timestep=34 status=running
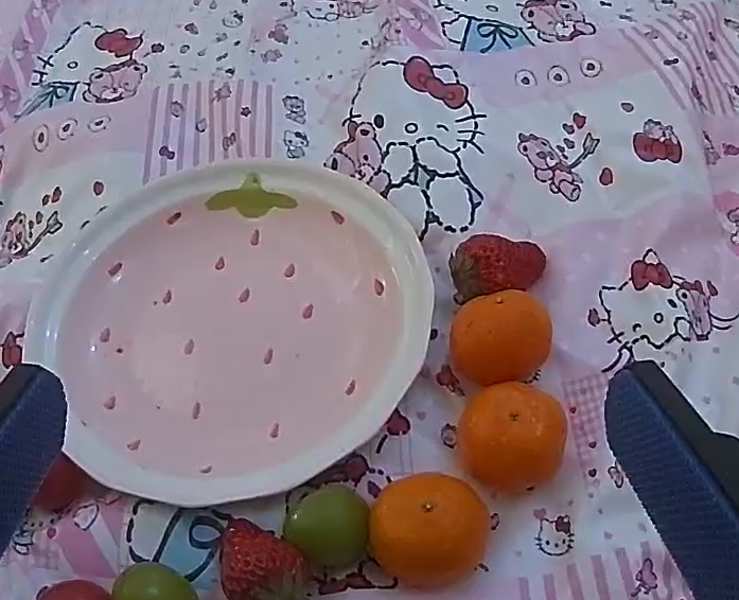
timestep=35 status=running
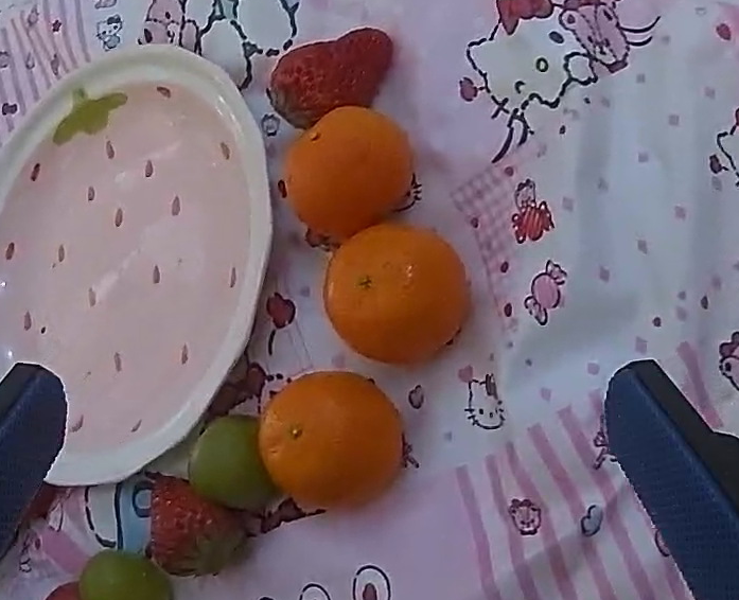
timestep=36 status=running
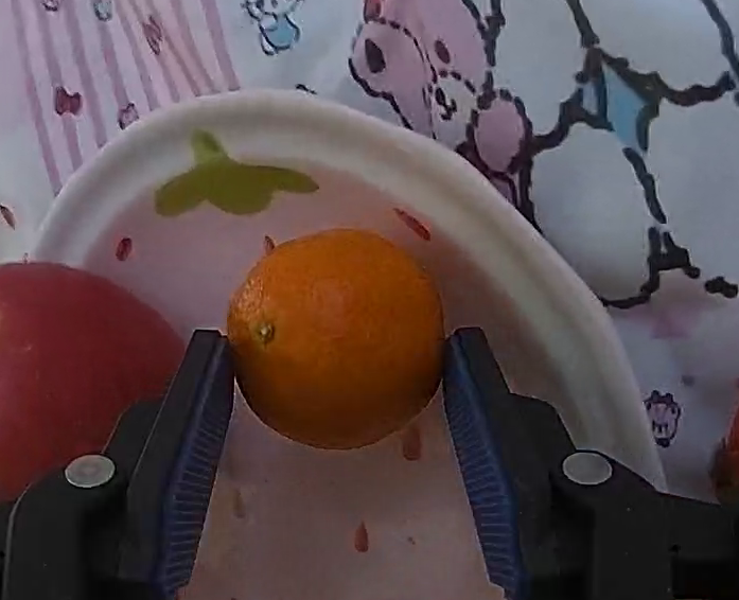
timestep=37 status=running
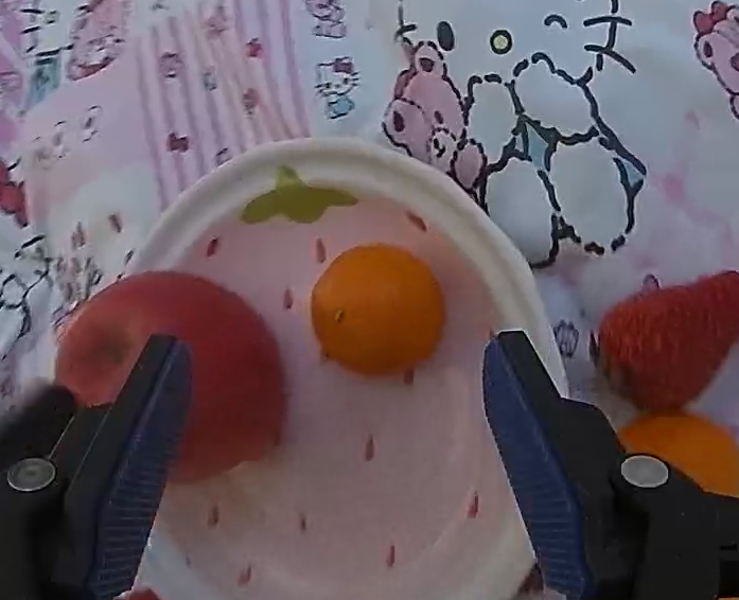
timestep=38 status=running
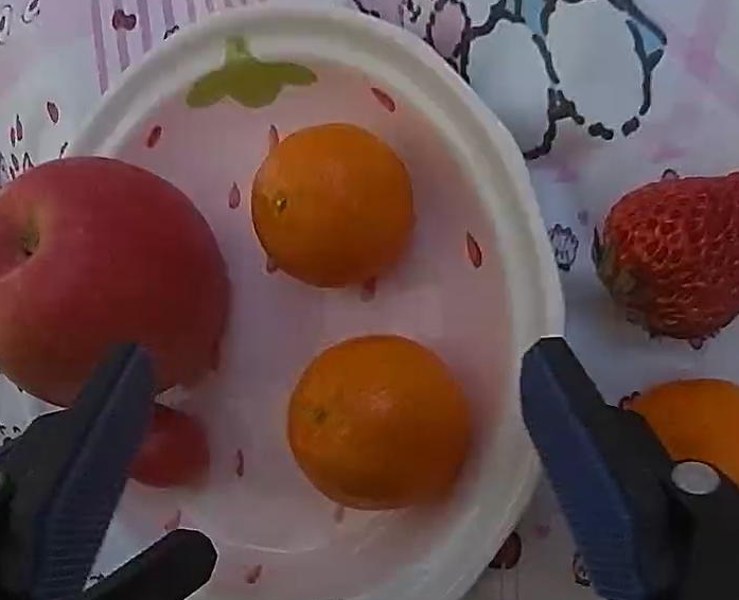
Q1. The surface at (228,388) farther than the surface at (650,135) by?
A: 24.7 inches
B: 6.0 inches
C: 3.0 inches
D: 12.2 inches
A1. C

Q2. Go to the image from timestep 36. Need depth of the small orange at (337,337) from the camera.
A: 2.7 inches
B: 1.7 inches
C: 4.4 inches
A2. C

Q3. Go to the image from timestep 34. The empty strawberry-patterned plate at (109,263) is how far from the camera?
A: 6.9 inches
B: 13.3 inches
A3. B

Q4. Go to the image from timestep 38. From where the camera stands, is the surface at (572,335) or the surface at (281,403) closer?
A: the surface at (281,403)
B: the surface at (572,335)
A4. B

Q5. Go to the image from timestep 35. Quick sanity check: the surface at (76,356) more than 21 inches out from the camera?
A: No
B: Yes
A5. A

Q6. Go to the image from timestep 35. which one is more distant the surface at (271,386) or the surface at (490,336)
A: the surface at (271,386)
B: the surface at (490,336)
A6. A

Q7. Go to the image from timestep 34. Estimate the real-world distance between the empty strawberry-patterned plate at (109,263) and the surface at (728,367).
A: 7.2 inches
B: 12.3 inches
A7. B

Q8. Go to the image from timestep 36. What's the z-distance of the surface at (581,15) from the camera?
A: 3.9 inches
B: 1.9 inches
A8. A

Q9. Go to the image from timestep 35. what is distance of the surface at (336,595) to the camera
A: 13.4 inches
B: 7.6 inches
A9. B

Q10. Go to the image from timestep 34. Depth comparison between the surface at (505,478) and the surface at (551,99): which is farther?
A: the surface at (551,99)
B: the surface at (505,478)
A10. A

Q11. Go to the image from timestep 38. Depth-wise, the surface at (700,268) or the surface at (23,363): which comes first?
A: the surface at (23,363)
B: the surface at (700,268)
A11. B

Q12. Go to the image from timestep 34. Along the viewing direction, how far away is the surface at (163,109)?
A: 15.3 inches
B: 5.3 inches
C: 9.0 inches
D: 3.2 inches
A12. A

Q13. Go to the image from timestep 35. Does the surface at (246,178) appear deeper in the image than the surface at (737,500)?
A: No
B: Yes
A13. B

